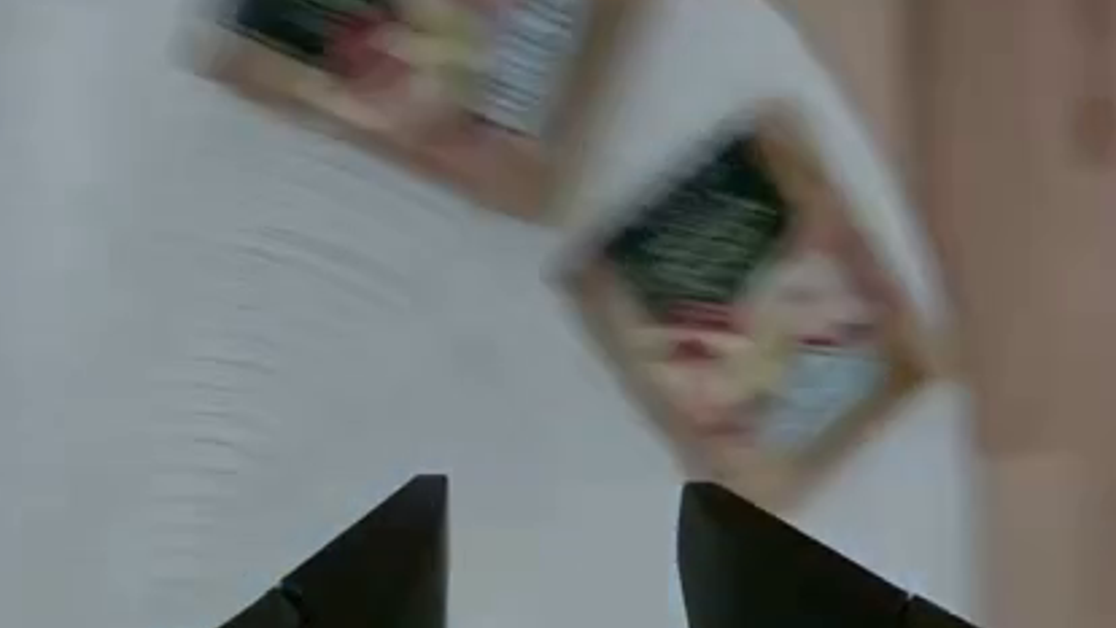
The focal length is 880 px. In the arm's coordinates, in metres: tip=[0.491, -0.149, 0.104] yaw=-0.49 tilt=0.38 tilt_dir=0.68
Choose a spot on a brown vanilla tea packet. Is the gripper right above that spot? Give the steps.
Brown vanilla tea packet: pixel (432, 6)
Spot straight below the gripper: (488, 458)
Offset right in the picture: about -0.012 m
Offset up in the picture: about 0.098 m
Picture right, in the arm's axes = (cos(yaw), sin(yaw)) = (cos(-0.49), sin(-0.49)) = (0.882, -0.471)
Picture up, in the arm's axes = (-sin(yaw), cos(yaw)) = (0.471, 0.882)
Move = offset right * picture right + offset up * picture up = -0.012 * (0.882, -0.471) + 0.098 * (0.471, 0.882) = (0.036, 0.092) m
Goal = tip + move = (0.491, -0.149) + (0.036, 0.092) = (0.527, -0.057) m
Length of the move = sqrt(0.036^2 + 0.092^2) = 0.099 m
Lined up (within 0.02 m)? 0.099 >= 0.02, so no
